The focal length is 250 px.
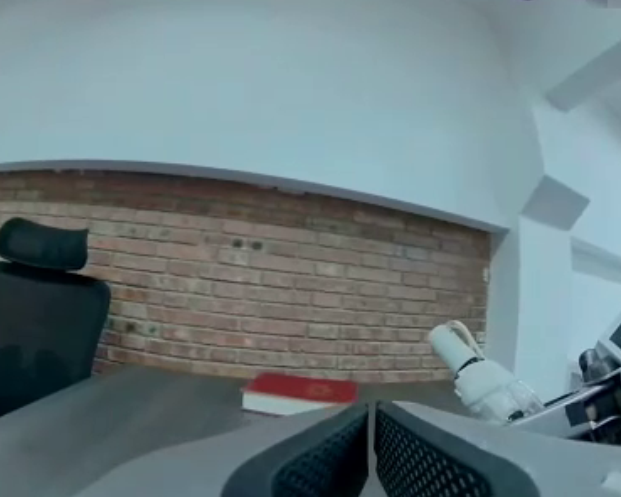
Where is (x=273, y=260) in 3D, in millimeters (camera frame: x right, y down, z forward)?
(-143, 45, 1001)

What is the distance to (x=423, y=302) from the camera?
100.5 cm

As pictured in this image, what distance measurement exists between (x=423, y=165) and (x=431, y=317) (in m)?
0.66

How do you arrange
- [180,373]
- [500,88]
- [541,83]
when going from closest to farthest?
[180,373]
[541,83]
[500,88]

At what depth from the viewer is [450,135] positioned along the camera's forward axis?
1.00 m

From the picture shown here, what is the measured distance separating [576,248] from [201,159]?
2.06m

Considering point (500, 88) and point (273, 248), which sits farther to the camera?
point (500, 88)

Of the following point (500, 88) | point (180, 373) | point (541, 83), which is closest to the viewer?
point (180, 373)

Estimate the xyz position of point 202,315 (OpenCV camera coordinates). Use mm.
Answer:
(-413, 245, 949)

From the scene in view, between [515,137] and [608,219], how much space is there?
3.687 ft

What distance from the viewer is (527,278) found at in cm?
84.7

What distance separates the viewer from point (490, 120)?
1.05 metres

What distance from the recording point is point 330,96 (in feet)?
3.26

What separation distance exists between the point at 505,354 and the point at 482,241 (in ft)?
1.87

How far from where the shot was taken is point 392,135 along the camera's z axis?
3.209 ft

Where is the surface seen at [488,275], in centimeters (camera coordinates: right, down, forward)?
(87.4, 12.5, 104.6)

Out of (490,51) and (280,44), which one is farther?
(490,51)

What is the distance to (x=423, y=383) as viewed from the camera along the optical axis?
2.558 ft

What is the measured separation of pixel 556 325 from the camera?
809 mm

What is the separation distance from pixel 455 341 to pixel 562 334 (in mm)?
1219

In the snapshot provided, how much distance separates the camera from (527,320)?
0.81 meters

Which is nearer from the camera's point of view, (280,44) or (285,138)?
(285,138)

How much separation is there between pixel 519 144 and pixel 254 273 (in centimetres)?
133.2
